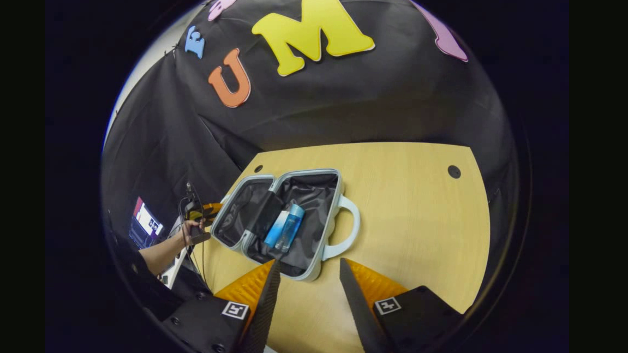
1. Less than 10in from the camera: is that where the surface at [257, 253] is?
no
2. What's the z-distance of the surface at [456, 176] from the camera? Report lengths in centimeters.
40.2cm
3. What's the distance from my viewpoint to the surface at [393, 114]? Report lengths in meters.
0.580m
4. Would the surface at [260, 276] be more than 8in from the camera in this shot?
no
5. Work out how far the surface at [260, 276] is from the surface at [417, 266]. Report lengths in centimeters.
35.1cm
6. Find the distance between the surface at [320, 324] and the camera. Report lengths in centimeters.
26.2cm
